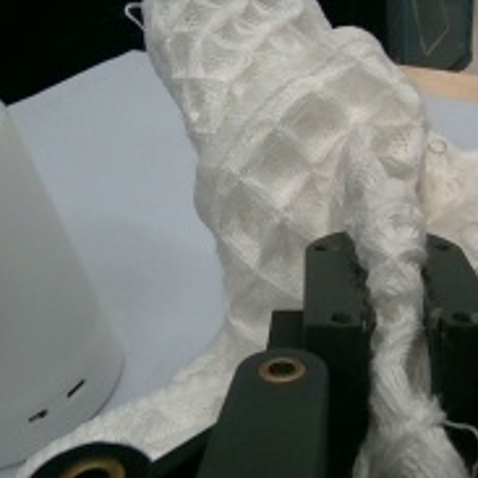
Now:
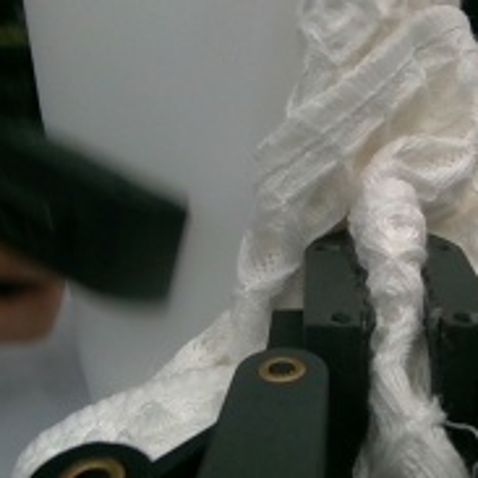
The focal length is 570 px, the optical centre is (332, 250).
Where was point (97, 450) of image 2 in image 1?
on the gripper
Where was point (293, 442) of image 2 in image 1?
on the gripper
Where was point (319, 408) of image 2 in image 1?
on the gripper
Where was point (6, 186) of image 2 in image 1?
out of view
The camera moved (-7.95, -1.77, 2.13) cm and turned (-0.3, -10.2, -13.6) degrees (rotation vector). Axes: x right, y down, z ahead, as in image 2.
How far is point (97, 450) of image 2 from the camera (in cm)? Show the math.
In image 1: it moves with the camera, so can't triangulate
Estimated depth ≈ 5.9 cm
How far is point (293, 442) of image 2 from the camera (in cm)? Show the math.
In image 1: it moves with the camera, so can't triangulate
Estimated depth ≈ 5.9 cm
